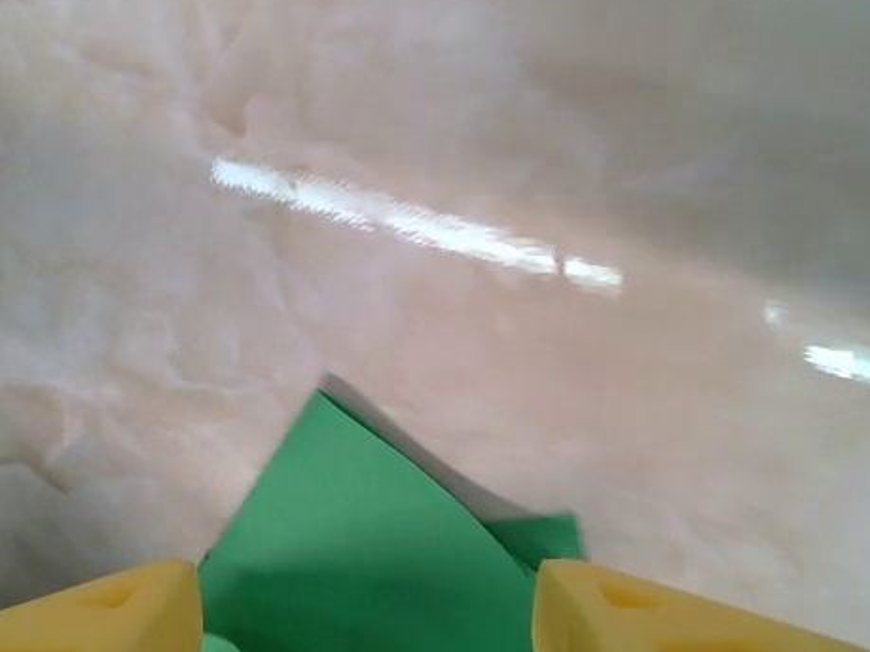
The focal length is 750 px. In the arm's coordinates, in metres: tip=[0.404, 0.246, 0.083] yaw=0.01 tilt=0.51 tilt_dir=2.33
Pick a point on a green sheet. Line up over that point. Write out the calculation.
Green sheet: pixel (370, 613)
Where the gripper would land: (486, 453)
Offset right in the image ≈ -0.026 m
Offset up in the image ≈ -0.041 m
Image right, in the arm's axes = (cos(yaw), sin(yaw)) = (cos(0.01), sin(0.01)) = (1.000, 0.010)
Image up, in the arm's axes = (-sin(yaw), cos(yaw)) = (-0.010, 1.000)
Move = offset right * image right + offset up * image up = -0.026 * (1.000, 0.010) + (-0.041) * (-0.010, 1.000) = (-0.026, -0.041) m
New position = tip + move = (0.404, 0.246) + (-0.026, -0.041) = (0.378, 0.205) m
Distance to move = sqrt((-0.026)^2 + (-0.041)^2) = 0.049 m
Lined up before the move (within 0.02 m)? 0.049 >= 0.02, so no
